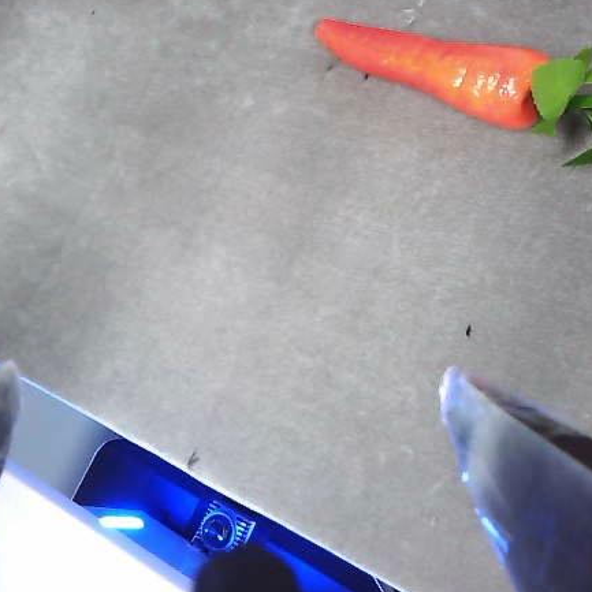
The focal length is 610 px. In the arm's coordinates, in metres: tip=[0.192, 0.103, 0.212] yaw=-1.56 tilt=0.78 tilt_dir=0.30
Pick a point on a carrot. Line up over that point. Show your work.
Carrot: at (431, 64)
Spot straight below the gripper: (338, 455)
Error right in the picture ≈ 0.063 m
Error up in the picture ≈ 0.199 m
Picture right, in the arm's axes = (cos(yaw), sin(yaw)) = (cos(-1.56), sin(-1.56)) = (0.011, -1.000)
Picture up, in the arm's axes = (-sin(yaw), cos(yaw)) = (1.000, 0.011)
Move = error right × picture right + error up × picture up = 0.063 × (0.011, -1.000) + 0.199 × (1.000, 0.011) = (0.200, -0.061) m
New position = tip + move = (0.192, 0.103) + (0.200, -0.061) = (0.392, 0.042) m
Length of the move = √(0.200² + (-0.061)²) = 0.209 m
Lined up before moving (within 0.02 m)? 0.209 ≥ 0.02, so no
